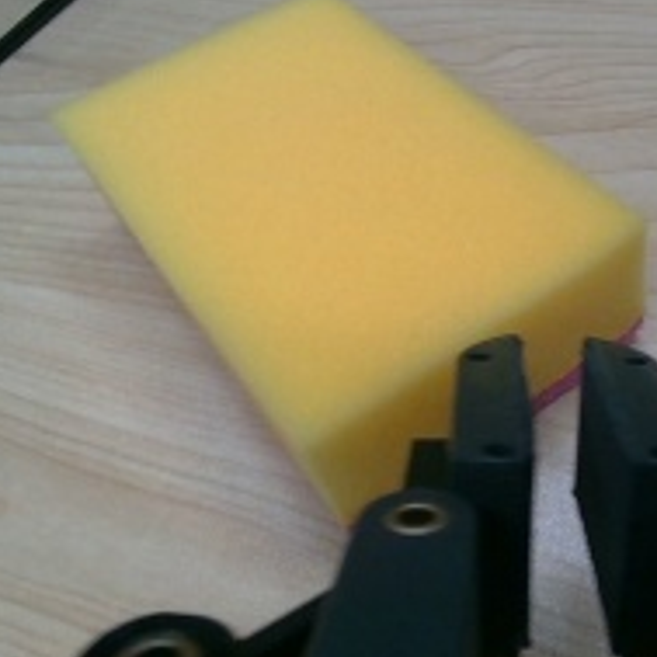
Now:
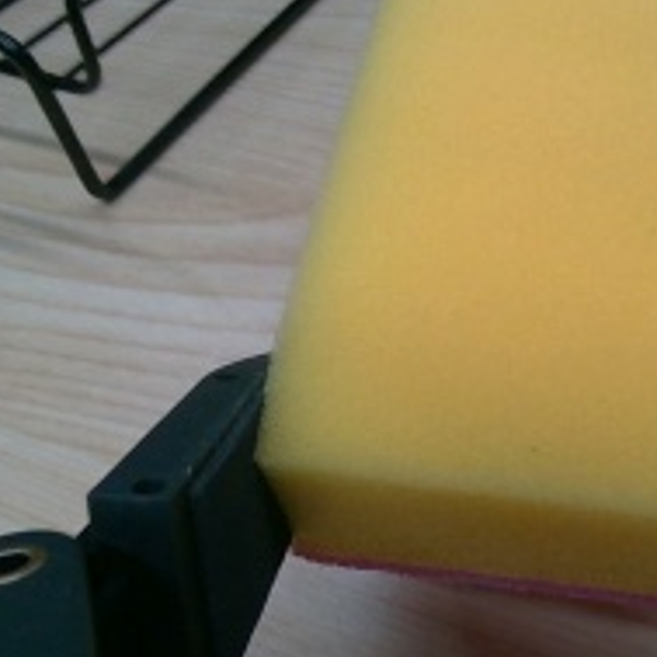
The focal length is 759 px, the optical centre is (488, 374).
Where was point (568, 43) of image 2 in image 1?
out of view
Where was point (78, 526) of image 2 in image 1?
out of view
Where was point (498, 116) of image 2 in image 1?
out of view
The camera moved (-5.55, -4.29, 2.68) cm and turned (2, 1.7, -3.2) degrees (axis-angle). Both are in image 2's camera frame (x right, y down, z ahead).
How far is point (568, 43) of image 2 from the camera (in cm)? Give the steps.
In image 1: out of view, so can't triangulate
Depth: about 10.0 cm
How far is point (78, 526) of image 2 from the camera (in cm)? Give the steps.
In image 1: out of view, so can't triangulate
Depth: about 13.8 cm
